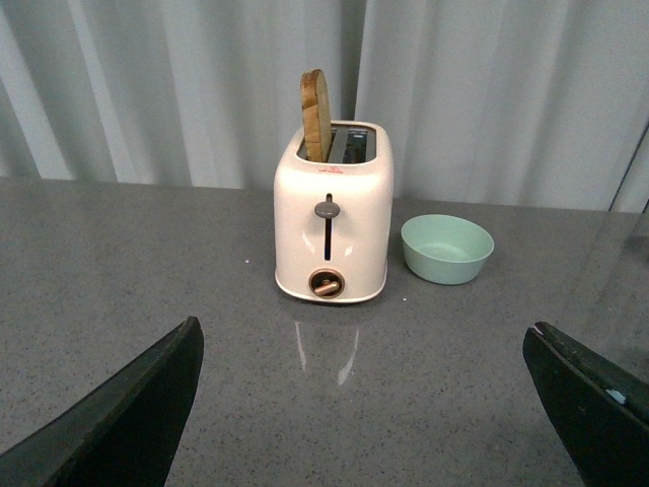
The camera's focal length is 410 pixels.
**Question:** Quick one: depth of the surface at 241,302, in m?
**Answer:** 0.483 meters

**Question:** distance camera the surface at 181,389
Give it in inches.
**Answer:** 3.5 inches

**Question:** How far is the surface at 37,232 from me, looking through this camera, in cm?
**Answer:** 62.6 centimeters

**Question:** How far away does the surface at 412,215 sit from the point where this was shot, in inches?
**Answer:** 27.3 inches

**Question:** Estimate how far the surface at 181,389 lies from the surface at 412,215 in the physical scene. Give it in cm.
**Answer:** 63.9 centimeters

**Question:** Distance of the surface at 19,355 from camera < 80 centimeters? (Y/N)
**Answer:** Y

